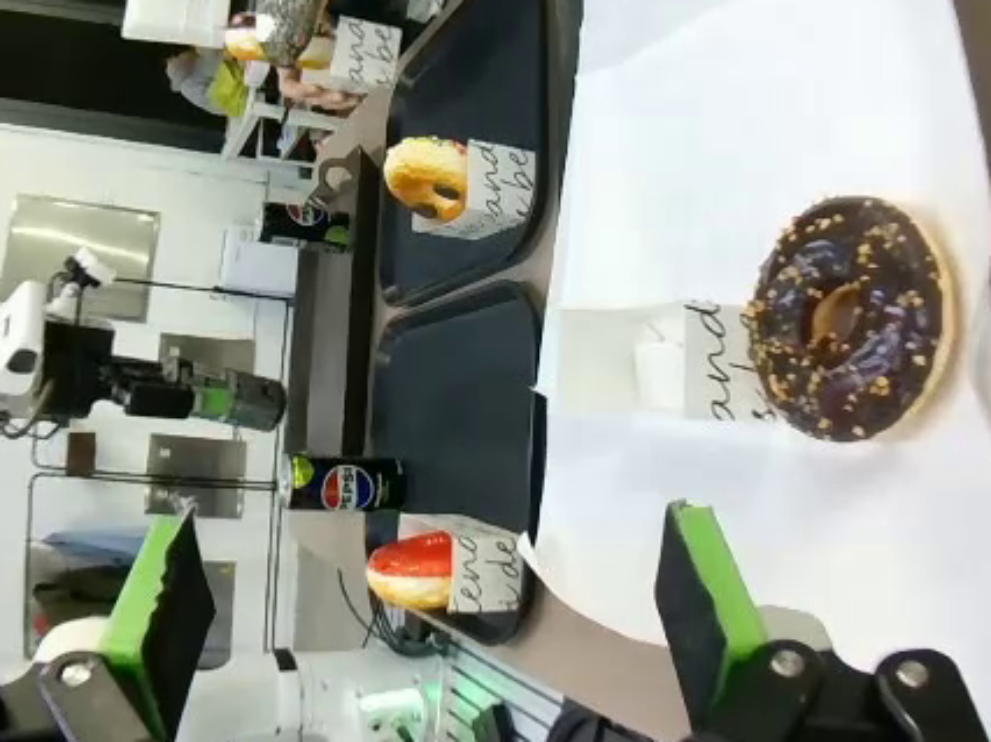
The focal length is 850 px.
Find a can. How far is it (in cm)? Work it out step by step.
Pixel: (324, 484)
Endpoints: (287, 481), (403, 487)
Span in the image = √((403 − 287)² + (487 − 481)²) = 116 px
Physical span ≈ 10.6 cm
Depth = focal length × physical span / span in the image = 850 × 10.6 / 116 = 77.7 cm
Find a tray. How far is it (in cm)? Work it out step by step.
Pixel: (459, 410)
Endpoints: (457, 298), (457, 512)
Span in the image = 512 − 298 = 214 px
Physical span ≈ 17.3 cm
Depth = focal length × physical span / span in the image = 850 × 17.3 / 214 = 68.7 cm
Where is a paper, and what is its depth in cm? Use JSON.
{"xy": [773, 66], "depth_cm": 35.2}
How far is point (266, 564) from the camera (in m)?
3.444
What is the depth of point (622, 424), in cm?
43.3
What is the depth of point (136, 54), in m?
3.646
